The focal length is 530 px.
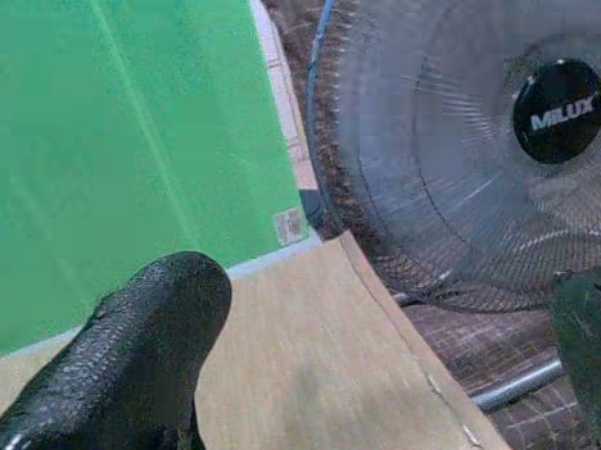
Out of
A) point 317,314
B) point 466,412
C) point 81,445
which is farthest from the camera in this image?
point 317,314

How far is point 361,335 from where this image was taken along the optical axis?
1.000 ft

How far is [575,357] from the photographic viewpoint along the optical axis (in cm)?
8.7

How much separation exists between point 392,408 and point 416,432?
0.02 m

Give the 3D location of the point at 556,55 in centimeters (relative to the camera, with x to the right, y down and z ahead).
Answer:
(20.4, -13.5, 40.4)

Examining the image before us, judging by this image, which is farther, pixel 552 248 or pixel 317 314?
pixel 552 248

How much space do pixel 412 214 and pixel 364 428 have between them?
236 mm

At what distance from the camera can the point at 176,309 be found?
0.08 meters

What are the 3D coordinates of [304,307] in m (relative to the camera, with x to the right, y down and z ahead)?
(0.003, 0.055, 0.348)

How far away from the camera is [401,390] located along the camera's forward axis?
259 millimetres

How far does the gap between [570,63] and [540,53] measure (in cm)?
3.1

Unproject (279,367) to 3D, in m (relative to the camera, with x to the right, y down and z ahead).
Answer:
(-0.012, 0.082, 0.299)

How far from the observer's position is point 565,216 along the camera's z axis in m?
0.47

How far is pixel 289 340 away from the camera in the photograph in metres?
0.32

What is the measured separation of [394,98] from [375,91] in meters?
0.02

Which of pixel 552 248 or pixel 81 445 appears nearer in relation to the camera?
pixel 81 445

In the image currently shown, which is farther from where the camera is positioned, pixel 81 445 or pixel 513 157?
pixel 513 157

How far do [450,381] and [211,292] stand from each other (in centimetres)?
19.7

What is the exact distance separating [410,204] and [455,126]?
7.4 centimetres

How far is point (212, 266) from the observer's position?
0.10 metres

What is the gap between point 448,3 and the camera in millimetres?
376

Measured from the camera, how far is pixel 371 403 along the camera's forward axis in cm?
25.7

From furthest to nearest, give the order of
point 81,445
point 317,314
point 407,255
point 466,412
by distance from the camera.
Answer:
point 407,255 > point 317,314 > point 466,412 > point 81,445
